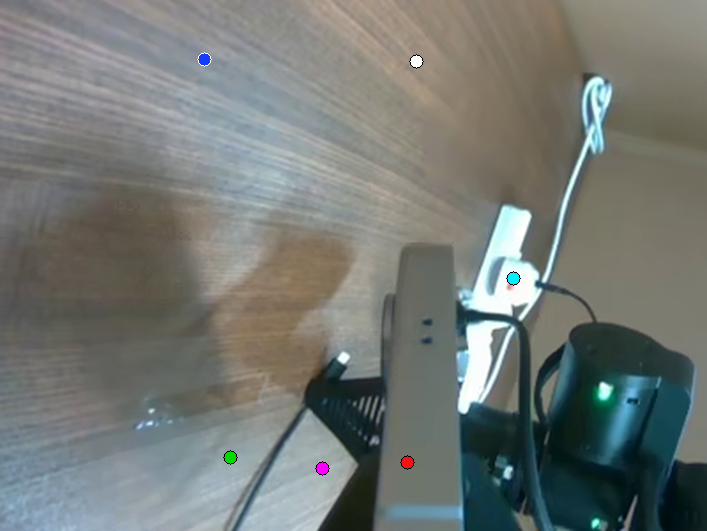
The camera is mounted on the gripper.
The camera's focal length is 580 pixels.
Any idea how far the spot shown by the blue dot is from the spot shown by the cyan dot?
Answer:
17.1 inches
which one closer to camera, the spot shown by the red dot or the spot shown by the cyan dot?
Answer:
the spot shown by the red dot
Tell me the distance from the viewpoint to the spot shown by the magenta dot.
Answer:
17.7 inches
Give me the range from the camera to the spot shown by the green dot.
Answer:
13.5 inches
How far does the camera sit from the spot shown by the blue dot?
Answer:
9.6 inches
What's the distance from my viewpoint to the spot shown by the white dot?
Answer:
14.9 inches
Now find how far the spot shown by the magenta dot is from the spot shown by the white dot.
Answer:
12.1 inches
